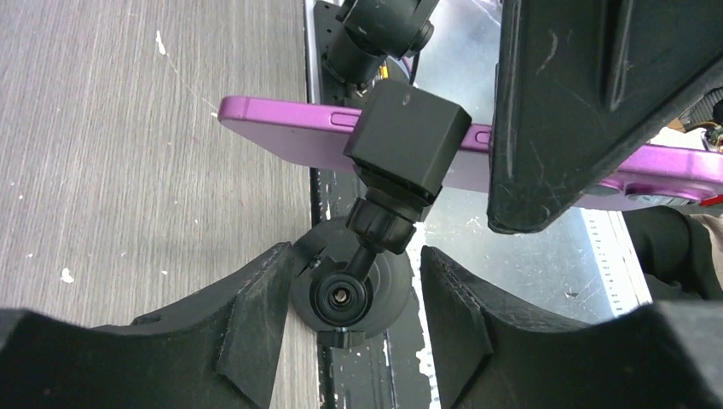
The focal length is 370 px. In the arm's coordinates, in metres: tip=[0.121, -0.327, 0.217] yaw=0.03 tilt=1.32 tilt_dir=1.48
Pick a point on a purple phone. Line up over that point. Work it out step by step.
Purple phone: pixel (666, 175)
Going straight down, the gripper lands at: (353, 250)
Error right in the image ≈ 0.043 m
Error up in the image ≈ 0.000 m
Image right, in the arm's axes = (cos(yaw), sin(yaw)) = (cos(0.03), sin(0.03)) = (1.000, 0.030)
Image up, in the arm's axes = (-sin(yaw), cos(yaw)) = (-0.030, 1.000)
Move = error right · image right + error up · image up = 0.043 · (1.000, 0.030) + 0.000 · (-0.030, 1.000) = (0.043, 0.001) m
New position = tip + move = (0.121, -0.327) + (0.043, 0.001) = (0.164, -0.326) m
Distance to move = √(0.043² + 0.001²) = 0.043 m
Lined up before moving (within 0.02 m)? 0.043 ≥ 0.02, so no
